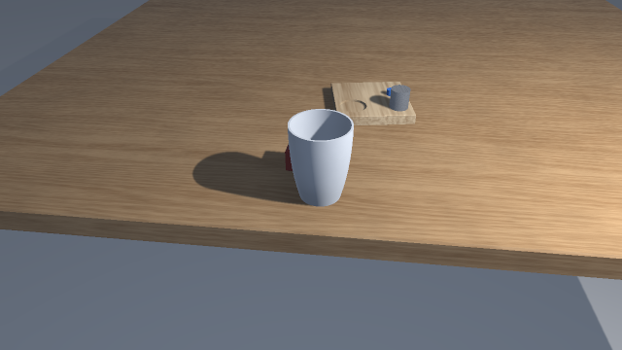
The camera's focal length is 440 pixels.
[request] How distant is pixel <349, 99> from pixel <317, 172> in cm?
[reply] 23 cm
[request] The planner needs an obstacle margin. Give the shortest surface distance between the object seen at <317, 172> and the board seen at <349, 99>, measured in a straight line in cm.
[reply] 12 cm
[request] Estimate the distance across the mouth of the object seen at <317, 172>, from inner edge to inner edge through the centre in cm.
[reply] 6 cm
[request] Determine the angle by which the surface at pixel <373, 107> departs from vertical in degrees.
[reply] 90°
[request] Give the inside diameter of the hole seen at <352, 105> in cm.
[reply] 4 cm
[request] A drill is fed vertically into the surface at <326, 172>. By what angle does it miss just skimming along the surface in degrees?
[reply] 5°
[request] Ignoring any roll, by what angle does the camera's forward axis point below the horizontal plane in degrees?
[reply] 36°
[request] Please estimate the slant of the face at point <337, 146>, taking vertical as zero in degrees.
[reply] 1°
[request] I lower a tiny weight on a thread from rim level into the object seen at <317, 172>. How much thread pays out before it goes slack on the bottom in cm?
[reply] 8 cm
